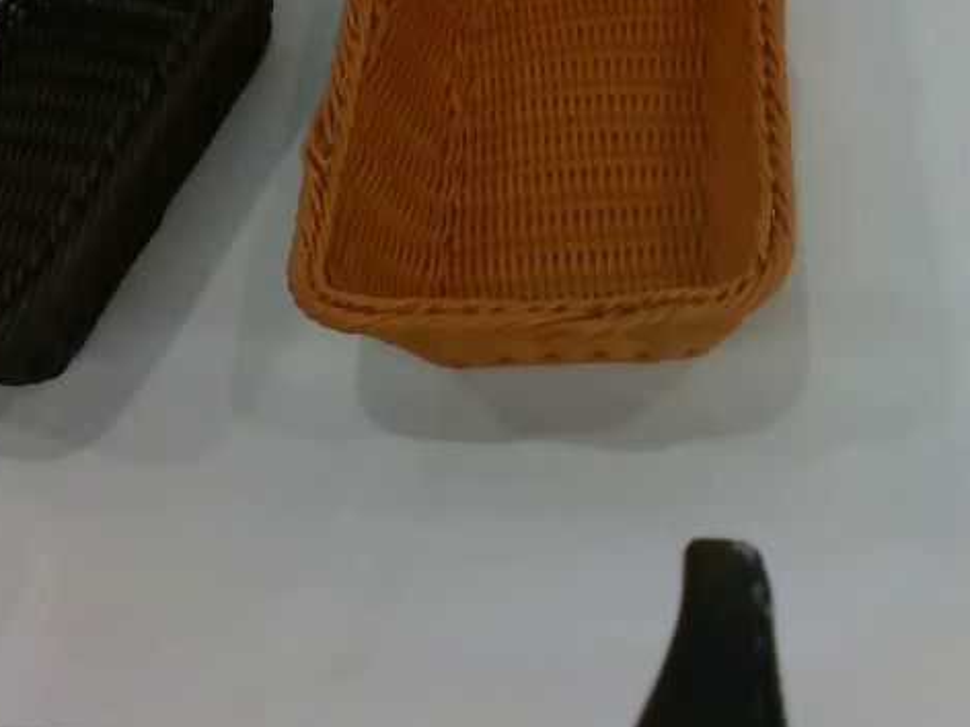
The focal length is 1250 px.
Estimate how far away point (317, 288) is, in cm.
47.0
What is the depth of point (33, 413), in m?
0.556
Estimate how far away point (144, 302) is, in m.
0.580
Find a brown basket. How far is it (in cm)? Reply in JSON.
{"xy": [553, 91], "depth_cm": 60.7}
